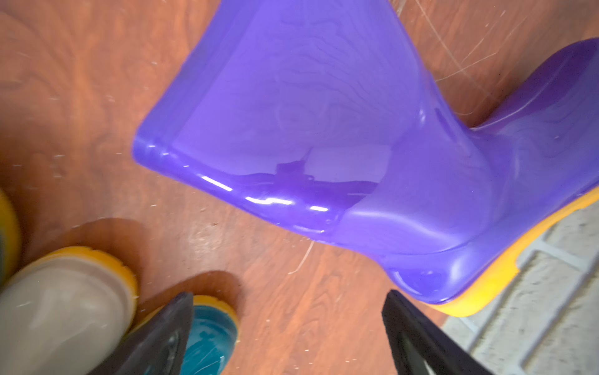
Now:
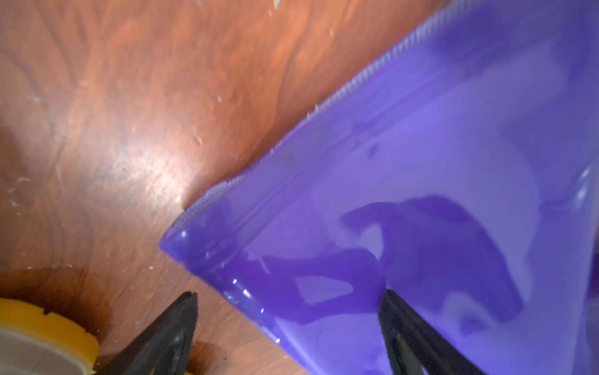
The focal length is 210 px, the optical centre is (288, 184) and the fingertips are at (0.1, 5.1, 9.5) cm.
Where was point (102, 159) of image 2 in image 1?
[100, 128]
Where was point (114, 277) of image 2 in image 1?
[131, 220]
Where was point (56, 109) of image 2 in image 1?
[66, 101]
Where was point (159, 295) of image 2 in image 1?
[168, 230]
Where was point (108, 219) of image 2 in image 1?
[115, 172]
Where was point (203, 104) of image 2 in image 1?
[146, 69]
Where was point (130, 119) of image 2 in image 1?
[108, 94]
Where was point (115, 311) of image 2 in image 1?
[141, 252]
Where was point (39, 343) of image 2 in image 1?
[91, 266]
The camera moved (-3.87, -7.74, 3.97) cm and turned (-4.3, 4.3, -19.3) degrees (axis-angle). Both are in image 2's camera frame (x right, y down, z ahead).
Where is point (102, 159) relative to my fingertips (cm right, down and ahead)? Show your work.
In image 1: (100, 128)
Lens distortion: small
Without the rotation = (100, 128) rotated by (4.3, -4.3, 19.3) degrees = (98, 37)
Parallax in y = 37 - 159 = -122 px
Pixels from centre = 37 - 184 = -147 px
Depth = (focal length · move down - pixels from centre · move ahead) / parallax = (210 · (-7.74) - (-147) · 3.97) / (-122) = (-1625.4 - (-583.59)) / (-122) = -1041.81 / (-122) = 8.5 cm
Right of the camera = (x - centre x) · depth / focal length = (102 - 288) · 8.5 / 210 = -7.5 cm
Down from the camera = (y - centre y) · depth / focal length = (159 - 184) · 8.5 / 210 = -1.0 cm
From the fingertips = (right, down, depth) - fingertips = (-7.5, -1.0, 8.5) - (0.1, 5.1, 9.5) = (-7.6, -6.1, -1.0) cm
Is that point where the fingertips would close? no
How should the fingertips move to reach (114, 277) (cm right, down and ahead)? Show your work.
In image 1: (131, 220)
Lens distortion: small
Without the rotation = (131, 220) rotated by (4.3, -4.3, 19.3) degrees = (105, 146)
Parallax in y = 146 - 277 = -131 px
Pixels from centre = 146 - 184 = -38 px
Depth = (focal length · move down - pixels from centre · move ahead) / parallax = (210 · (-7.74) - (-38) · 3.97) / (-131) = (-1625.4 - (-150.86)) / (-131) = -1474.54 / (-131) = 11.3 cm
Right of the camera ≈ -9.4 cm
Down from the camera ≈ 4.7 cm
From the fingertips = (right, down, depth) - fingertips = (-9.4, 4.7, 11.3) - (0.1, 5.1, 9.5) = (-9.5, -0.4, 1.8) cm
Is that point where the fingertips would close? no
